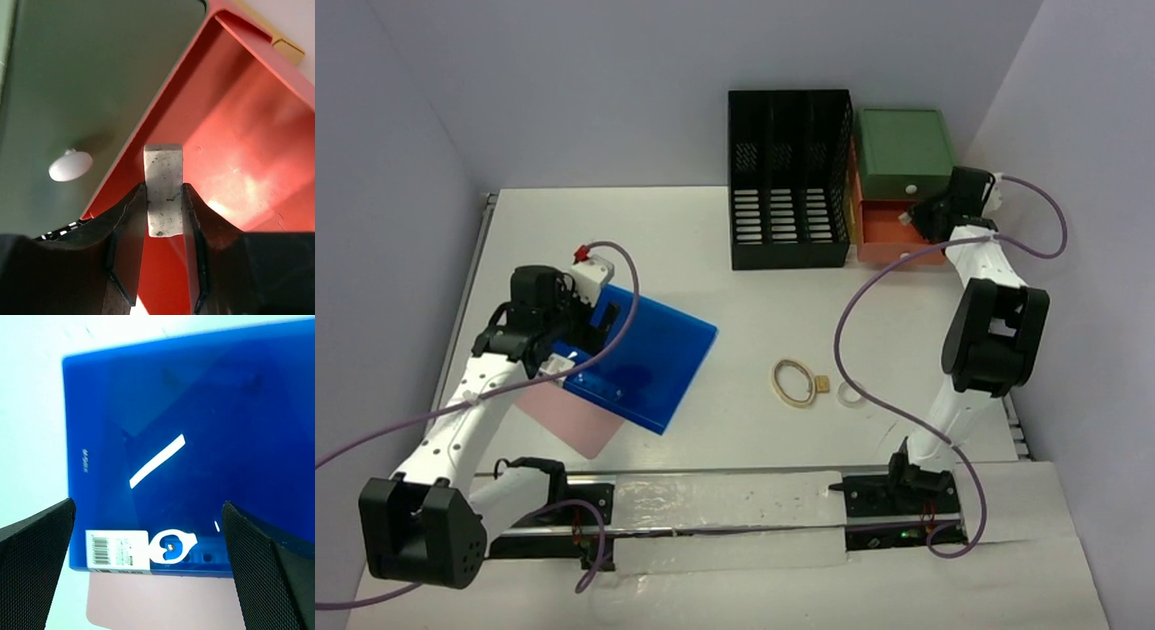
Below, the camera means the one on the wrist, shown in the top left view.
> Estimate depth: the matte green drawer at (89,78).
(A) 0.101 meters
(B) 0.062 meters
A
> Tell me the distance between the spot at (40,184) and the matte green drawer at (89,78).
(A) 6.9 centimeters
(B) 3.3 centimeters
A
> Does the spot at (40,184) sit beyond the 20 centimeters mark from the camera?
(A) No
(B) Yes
A
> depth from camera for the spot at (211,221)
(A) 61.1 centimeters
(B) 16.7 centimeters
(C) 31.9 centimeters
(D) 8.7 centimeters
D
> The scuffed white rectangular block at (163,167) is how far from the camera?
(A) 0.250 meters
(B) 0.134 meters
B
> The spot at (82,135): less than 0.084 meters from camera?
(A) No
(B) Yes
A
